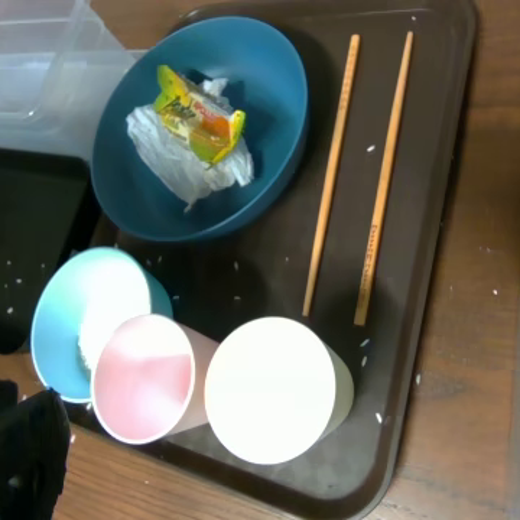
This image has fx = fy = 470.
From the fingertips, how far forward (along the gripper axis) is the black tray at pixel (328, 484)? Tell me briefly.
=> Something like 14.4 cm.
alignment move for the black tray at pixel (328, 484)? Tell me briefly.
=> Move 2.4 cm right and 19.0 cm down.
How far am I from the pale pinkish cup, measured at the fingertips? Tell me briefly.
=> About 21.8 cm straight-line.
